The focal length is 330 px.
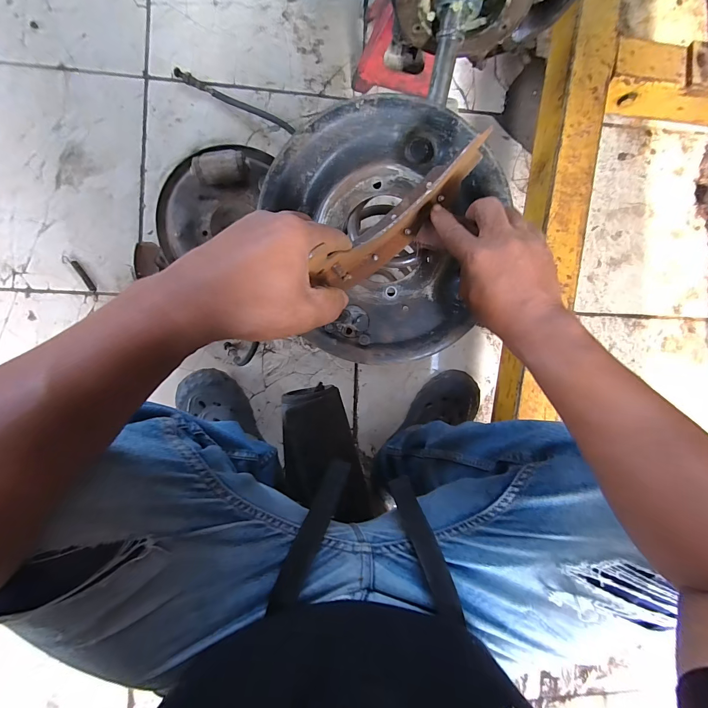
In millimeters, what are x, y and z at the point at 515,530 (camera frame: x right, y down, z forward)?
(151, 165, 309)

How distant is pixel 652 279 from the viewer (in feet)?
2.310

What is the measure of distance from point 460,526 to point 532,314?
220 millimetres

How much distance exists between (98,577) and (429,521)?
28.5 centimetres

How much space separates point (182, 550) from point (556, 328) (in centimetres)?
33.4

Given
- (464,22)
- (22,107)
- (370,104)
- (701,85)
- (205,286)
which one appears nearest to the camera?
(205,286)

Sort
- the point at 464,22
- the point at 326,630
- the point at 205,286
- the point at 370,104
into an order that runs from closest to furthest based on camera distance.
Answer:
the point at 205,286, the point at 326,630, the point at 370,104, the point at 464,22

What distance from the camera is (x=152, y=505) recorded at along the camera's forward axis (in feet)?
0.786

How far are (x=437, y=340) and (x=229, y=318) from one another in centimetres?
25.6

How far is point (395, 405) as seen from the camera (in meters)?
0.664

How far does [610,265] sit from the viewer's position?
704 millimetres

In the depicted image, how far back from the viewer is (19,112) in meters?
0.579

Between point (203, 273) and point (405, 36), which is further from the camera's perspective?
point (405, 36)

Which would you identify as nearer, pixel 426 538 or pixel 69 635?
pixel 69 635

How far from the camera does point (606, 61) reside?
1.680ft

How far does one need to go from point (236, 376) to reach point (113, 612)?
433 mm

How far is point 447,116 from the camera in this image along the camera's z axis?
1.069ft

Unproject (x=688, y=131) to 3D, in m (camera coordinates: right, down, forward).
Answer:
(0.705, -0.470, 0.697)

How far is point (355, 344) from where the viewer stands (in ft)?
1.226

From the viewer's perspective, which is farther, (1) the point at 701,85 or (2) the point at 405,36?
(1) the point at 701,85

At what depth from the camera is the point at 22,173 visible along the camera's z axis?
0.582 metres

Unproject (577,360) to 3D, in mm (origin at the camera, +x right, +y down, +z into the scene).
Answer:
(173, 5, 256)

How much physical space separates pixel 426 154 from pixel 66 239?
2.087 feet
